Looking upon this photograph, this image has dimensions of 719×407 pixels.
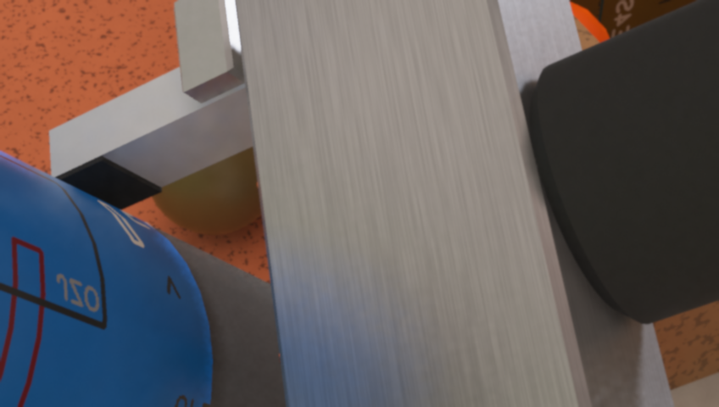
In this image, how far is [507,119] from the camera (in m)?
0.23

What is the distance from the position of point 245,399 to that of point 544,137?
0.303ft

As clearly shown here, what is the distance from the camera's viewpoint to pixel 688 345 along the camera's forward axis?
52.3cm

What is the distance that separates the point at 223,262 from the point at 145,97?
0.04 meters

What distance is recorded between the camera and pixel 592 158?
22.0 centimetres

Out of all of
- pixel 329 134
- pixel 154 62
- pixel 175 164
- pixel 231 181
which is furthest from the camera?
pixel 154 62

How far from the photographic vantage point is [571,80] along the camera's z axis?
229 mm

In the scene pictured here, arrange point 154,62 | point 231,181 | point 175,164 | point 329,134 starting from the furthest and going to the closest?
point 154,62
point 231,181
point 175,164
point 329,134

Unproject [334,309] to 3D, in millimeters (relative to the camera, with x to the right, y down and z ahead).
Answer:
(-4, 18, 237)

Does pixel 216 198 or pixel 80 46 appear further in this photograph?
pixel 80 46

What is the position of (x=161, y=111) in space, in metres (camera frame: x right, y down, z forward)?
(-0.041, -0.019, 0.292)

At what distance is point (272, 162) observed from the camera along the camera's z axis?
0.836ft

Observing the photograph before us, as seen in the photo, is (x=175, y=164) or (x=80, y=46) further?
(x=80, y=46)

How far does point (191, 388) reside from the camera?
0.27 metres

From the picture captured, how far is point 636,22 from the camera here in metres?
0.69

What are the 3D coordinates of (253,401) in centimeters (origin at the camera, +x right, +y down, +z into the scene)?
(-2.1, 4.0, 28.5)

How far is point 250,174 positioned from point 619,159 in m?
0.36

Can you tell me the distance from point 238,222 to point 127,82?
13.3 cm

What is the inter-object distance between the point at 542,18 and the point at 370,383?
0.260 ft

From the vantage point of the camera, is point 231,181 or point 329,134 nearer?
point 329,134

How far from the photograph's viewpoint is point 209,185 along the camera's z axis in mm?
562

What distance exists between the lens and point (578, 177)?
0.22m
